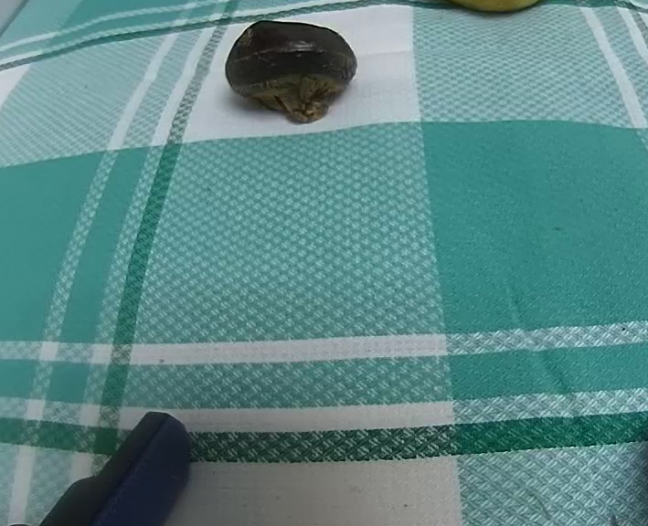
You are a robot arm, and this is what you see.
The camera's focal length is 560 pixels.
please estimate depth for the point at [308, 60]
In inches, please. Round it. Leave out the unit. 6
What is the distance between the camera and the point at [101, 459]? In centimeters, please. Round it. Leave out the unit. 12
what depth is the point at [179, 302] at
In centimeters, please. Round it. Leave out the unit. 14
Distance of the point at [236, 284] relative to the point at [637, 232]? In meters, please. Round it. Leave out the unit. 0.10
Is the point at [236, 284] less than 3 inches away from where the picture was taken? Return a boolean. false
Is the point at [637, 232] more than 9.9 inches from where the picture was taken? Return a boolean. false
